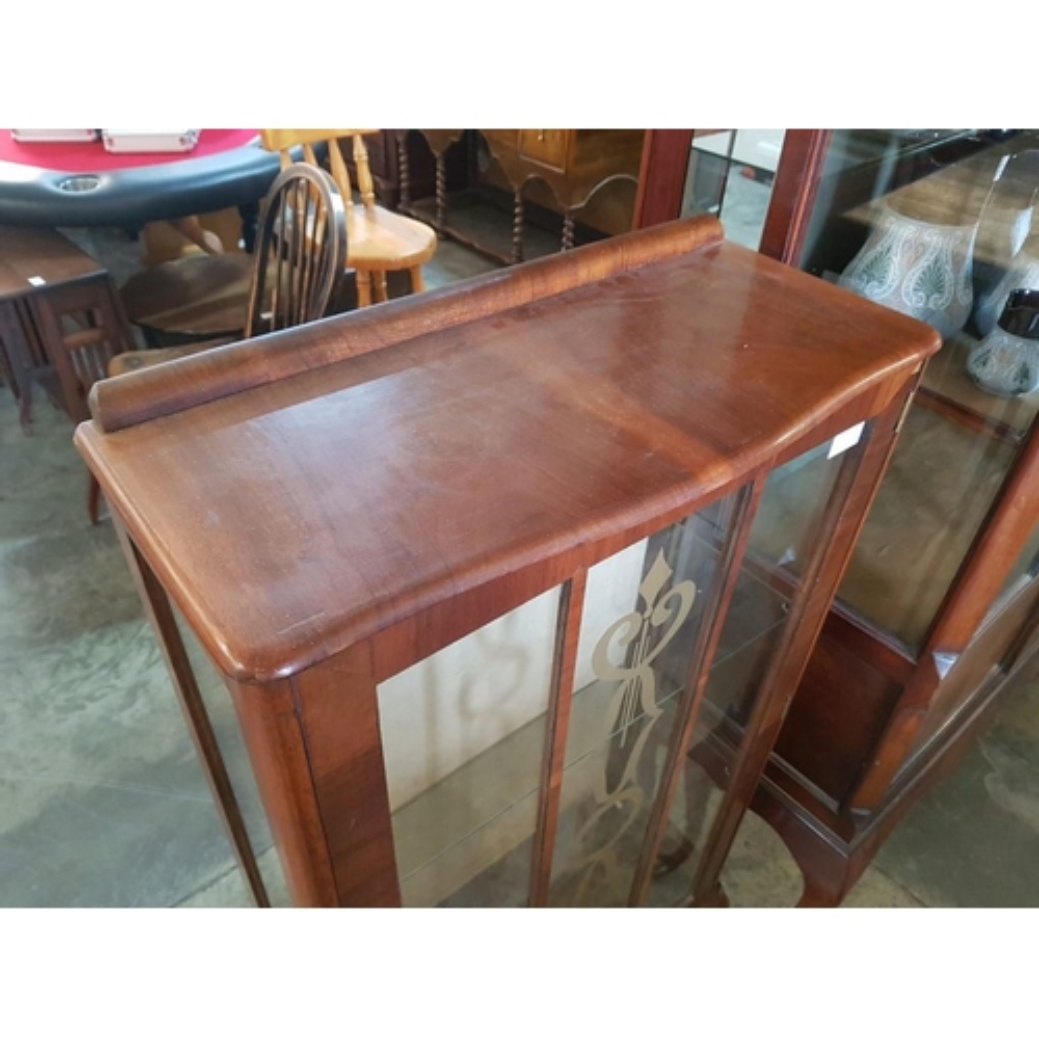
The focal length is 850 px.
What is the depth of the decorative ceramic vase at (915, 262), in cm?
87.8
